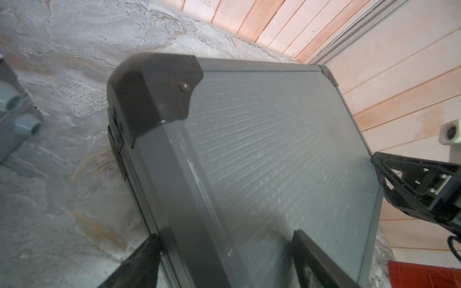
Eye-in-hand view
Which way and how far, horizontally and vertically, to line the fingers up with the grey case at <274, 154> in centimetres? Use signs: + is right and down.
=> 3.3, -3.4
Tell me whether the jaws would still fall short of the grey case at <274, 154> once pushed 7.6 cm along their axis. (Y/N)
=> N
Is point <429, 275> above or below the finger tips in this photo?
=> below
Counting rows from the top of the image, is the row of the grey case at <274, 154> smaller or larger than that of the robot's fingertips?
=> smaller
